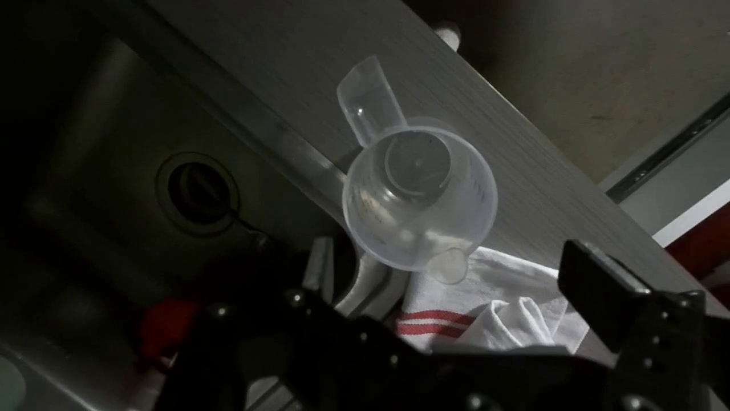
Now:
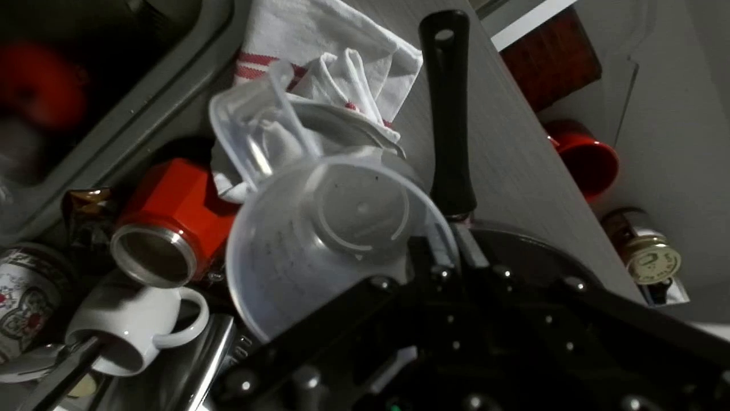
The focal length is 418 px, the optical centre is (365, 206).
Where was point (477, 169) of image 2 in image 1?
hidden
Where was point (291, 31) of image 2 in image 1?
[453, 286]
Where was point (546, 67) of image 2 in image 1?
[697, 235]
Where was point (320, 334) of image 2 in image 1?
on the gripper
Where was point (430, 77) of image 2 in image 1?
hidden
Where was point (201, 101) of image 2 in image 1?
hidden
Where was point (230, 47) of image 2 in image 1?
[386, 304]
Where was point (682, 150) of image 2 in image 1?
out of view
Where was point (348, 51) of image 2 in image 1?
[521, 300]
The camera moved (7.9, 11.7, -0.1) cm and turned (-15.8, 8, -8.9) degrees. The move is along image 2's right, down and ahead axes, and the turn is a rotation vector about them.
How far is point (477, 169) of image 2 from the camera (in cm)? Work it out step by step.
In image 1: hidden, so can't triangulate
Depth ≈ 40.2 cm
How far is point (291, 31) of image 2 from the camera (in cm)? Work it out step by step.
In image 1: (453, 286)
Lens distortion: small
With the camera's turn undone = (453, 286) rotated by (15.8, -8, 8.9) degrees = (388, 177)
Disparity in y = 177 - 31 = 146 px
Pixels from centre = 177 - 206 = -29 px
Depth = (focal length × move down - pixels from centre × move ahead) / disparity = (418 × 11.7 - (-29) × (-0.1)) / 146 = (4890.6 - 2.9) / 146 = 4887.7 / 146 = 33.5 cm
